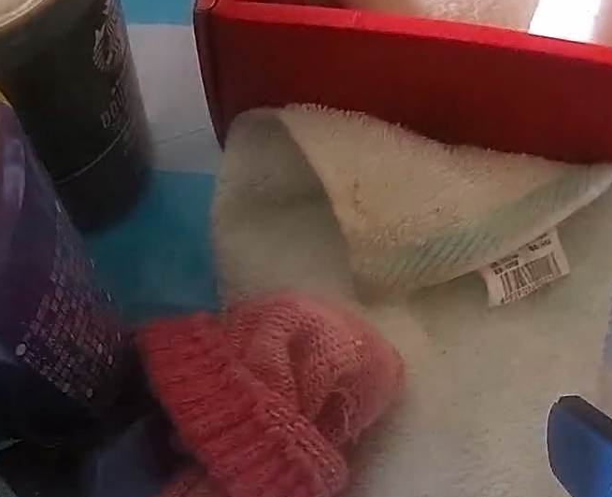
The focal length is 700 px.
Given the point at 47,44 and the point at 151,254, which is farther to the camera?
the point at 151,254

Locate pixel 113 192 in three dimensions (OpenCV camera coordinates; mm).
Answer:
(-53, -15, 186)

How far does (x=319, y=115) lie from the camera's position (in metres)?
0.170

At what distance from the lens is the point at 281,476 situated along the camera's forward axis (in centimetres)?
12.9

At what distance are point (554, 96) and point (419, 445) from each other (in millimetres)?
91

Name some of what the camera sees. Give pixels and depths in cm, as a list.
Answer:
- towel [462, 268]: 17.2 cm
- pink hat [267, 409]: 13.1 cm

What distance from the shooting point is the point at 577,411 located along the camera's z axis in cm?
12.0

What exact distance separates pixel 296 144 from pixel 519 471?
0.097 meters

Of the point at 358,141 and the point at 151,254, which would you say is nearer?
the point at 358,141

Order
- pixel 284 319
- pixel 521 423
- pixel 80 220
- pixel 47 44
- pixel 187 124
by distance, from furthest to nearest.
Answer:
1. pixel 187 124
2. pixel 80 220
3. pixel 521 423
4. pixel 284 319
5. pixel 47 44

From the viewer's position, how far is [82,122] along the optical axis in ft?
0.496

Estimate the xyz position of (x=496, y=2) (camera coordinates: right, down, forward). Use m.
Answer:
(0.052, -0.069, 0.182)

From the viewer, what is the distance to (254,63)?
0.529 feet

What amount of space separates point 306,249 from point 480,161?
51 millimetres

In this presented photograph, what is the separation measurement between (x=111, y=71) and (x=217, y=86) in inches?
1.26

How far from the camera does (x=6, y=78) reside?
4.86 inches

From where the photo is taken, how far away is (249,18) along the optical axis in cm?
14.7

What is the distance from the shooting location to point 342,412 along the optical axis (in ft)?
0.469
